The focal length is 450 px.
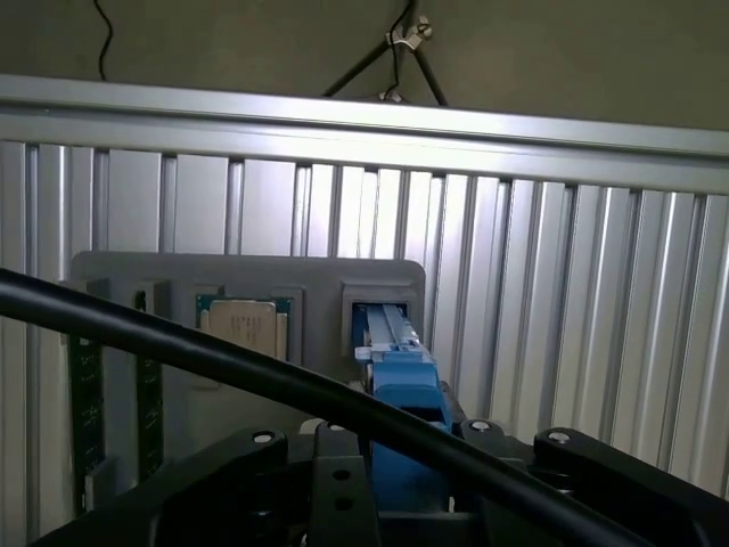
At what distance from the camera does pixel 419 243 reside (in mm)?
269

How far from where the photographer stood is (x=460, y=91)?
1121mm

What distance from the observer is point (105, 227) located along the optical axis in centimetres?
26.3

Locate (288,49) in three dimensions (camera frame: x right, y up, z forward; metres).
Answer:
(-0.182, 0.554, 1.077)

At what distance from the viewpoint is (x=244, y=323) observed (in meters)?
0.25

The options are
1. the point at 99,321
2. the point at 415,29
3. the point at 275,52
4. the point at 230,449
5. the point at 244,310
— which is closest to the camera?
the point at 99,321

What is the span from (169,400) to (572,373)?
0.808 ft

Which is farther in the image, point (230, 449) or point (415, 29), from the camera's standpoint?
point (415, 29)

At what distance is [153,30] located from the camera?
1.06 meters

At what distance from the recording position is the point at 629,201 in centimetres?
27.3

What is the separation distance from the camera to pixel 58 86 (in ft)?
0.83

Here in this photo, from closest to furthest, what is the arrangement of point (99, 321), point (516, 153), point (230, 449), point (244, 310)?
point (99, 321) < point (230, 449) < point (244, 310) < point (516, 153)

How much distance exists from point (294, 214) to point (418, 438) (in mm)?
201

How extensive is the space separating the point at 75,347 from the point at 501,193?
25.9 centimetres

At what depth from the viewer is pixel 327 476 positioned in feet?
0.27

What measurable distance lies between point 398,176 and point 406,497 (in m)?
0.20

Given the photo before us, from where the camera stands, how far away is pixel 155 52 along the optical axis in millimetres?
1064

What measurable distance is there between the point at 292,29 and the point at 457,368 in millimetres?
1063

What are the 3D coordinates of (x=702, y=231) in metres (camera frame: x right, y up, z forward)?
(0.209, 0.029, 0.274)

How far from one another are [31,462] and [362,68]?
809mm

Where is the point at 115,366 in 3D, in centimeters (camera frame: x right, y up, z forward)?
(-14.4, -5.1, 25.8)

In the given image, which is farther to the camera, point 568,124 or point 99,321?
point 568,124

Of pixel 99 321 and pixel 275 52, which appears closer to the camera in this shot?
pixel 99 321
